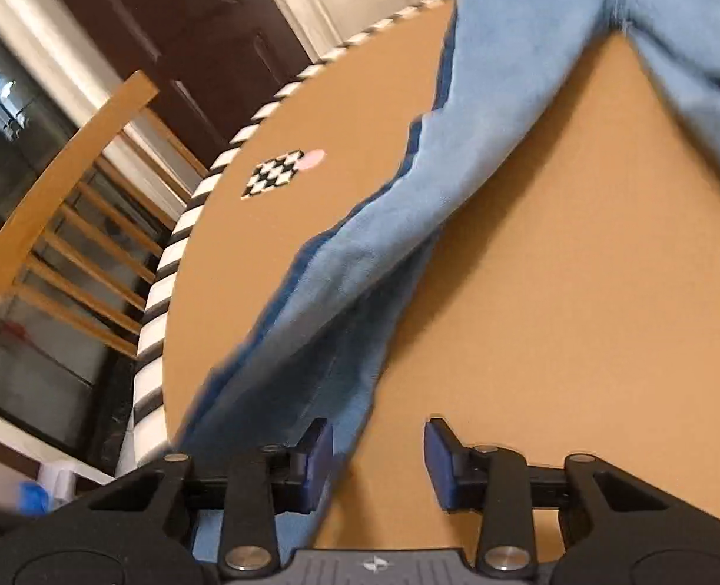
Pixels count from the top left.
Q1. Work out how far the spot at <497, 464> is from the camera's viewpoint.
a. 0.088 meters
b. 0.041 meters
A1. a

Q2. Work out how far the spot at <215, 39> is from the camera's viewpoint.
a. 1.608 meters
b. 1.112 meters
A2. a

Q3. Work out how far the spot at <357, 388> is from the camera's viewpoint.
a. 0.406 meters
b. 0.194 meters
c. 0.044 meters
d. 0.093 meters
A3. b

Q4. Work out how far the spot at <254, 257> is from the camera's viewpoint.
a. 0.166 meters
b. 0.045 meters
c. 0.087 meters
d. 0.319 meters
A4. d

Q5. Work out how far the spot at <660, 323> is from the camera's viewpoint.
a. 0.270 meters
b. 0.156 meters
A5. b

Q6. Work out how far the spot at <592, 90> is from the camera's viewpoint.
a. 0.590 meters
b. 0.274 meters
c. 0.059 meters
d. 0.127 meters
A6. b

